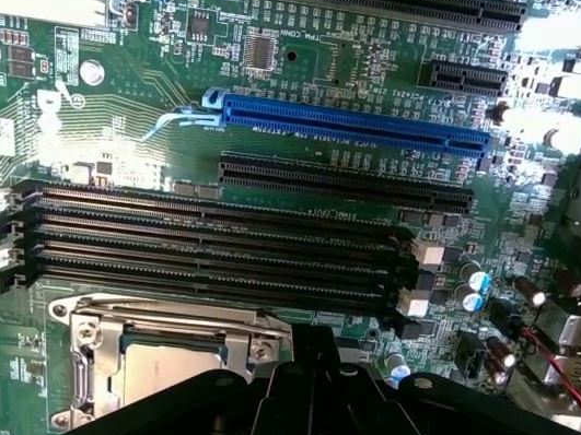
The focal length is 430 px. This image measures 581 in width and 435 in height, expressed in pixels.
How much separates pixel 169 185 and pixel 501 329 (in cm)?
13.9

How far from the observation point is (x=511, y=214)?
166mm

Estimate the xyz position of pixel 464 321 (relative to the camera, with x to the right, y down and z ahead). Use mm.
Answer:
(72, 43, 181)

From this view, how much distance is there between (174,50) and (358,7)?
61 millimetres

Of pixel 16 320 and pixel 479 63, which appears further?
pixel 16 320

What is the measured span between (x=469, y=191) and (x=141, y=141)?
11.7 cm

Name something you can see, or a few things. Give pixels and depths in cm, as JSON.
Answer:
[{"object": "motherboard socket", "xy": [93, 361], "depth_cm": 17.4}]

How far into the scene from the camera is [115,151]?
5.90 inches

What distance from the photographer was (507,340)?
184 millimetres

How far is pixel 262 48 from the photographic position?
0.141 metres

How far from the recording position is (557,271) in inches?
6.86

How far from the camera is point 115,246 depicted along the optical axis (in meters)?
0.159

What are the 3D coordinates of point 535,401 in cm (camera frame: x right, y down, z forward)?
(9.7, 7.3, 17.4)

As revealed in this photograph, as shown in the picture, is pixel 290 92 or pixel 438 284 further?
pixel 438 284

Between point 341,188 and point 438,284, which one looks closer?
point 341,188

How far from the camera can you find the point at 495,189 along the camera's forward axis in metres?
0.163

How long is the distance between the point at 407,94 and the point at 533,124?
0.157 feet

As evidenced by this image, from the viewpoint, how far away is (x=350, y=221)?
162mm
